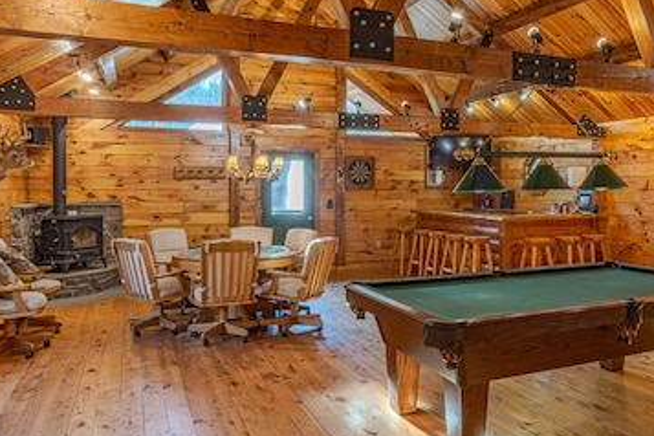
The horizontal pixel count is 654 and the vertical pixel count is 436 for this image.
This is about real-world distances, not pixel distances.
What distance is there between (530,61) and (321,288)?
326 cm

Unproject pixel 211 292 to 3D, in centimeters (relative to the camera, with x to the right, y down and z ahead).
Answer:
(-108, 70, 568)

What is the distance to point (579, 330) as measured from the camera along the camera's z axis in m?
3.19

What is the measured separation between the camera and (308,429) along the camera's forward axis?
3.67 metres

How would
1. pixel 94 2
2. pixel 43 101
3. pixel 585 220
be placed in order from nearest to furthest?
pixel 94 2, pixel 43 101, pixel 585 220

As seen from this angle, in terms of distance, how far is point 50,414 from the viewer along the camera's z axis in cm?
411

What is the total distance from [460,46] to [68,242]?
6.87 m

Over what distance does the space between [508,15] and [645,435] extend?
579 centimetres

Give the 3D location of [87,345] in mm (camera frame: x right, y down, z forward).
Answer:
(-2285, 1219, 5882)

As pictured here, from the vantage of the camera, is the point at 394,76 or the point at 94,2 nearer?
the point at 94,2

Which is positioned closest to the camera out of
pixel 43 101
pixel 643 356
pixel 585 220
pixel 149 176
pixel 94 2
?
pixel 94 2

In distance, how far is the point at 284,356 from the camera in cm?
527

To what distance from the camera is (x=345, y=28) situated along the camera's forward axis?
3.56 m

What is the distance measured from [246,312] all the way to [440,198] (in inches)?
227

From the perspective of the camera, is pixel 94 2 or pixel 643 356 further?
pixel 643 356

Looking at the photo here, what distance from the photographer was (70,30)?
3093 mm

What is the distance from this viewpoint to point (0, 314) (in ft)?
18.3

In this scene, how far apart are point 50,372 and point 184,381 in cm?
122

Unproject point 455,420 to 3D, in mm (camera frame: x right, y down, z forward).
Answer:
(733, 1135, 3182)

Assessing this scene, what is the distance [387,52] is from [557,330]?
1989mm

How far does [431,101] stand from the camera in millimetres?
8237

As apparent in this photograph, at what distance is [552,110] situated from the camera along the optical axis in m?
8.97

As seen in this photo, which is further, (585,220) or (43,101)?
(585,220)
